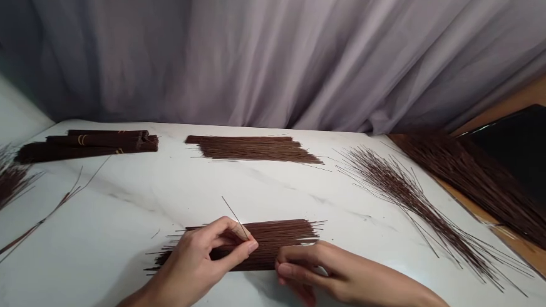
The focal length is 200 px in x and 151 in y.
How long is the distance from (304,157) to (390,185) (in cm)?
19.1

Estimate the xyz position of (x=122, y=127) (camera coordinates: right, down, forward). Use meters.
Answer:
(-0.450, -0.102, 0.505)

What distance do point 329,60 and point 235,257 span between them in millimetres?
543

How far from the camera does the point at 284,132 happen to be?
619 millimetres

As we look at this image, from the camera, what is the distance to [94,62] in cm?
33.8

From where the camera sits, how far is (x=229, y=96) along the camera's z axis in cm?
49.7

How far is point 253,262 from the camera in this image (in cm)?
32.4

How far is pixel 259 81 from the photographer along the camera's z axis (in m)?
0.49

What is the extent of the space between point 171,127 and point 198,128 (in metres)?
0.09

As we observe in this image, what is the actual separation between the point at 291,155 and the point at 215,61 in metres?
0.35

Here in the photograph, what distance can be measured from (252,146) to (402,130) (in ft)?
1.48

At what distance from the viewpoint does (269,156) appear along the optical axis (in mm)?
517

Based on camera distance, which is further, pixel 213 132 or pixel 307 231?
pixel 213 132

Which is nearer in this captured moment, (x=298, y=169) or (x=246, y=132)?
(x=298, y=169)

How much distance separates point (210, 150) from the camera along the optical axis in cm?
49.1

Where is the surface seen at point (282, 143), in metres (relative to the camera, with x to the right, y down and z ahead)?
(0.025, -0.038, 0.561)

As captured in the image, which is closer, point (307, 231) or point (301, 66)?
point (307, 231)

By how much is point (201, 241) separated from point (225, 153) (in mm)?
311

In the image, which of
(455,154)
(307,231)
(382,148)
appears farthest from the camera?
(382,148)

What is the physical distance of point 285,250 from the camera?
27.4 cm

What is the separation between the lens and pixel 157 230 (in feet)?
1.02

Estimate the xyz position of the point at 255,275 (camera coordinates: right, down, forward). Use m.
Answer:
(-0.028, 0.226, 0.301)

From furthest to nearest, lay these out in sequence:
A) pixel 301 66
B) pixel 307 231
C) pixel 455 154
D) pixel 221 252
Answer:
pixel 455 154
pixel 301 66
pixel 307 231
pixel 221 252
